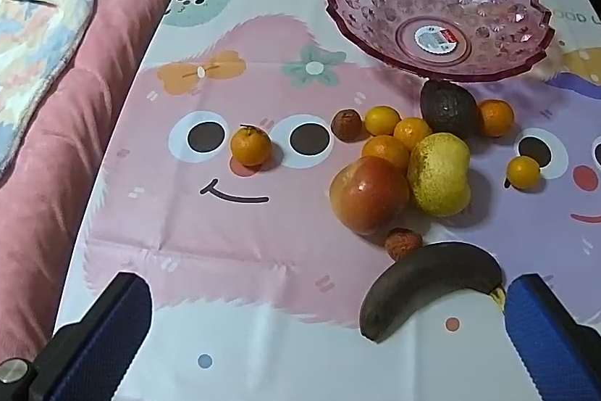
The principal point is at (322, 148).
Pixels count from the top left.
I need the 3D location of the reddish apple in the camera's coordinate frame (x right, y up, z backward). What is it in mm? 40, -30, -364
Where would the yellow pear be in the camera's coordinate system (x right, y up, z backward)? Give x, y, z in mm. 99, -6, -367
